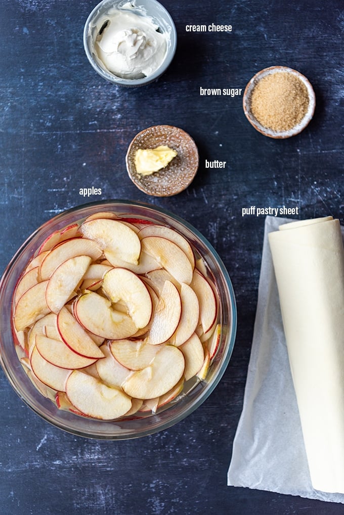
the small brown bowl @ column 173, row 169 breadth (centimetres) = 7.7
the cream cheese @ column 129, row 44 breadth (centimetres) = 8.1
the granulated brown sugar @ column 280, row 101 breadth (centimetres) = 6.1
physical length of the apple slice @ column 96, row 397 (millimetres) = 64
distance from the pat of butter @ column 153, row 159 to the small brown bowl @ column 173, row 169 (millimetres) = 26
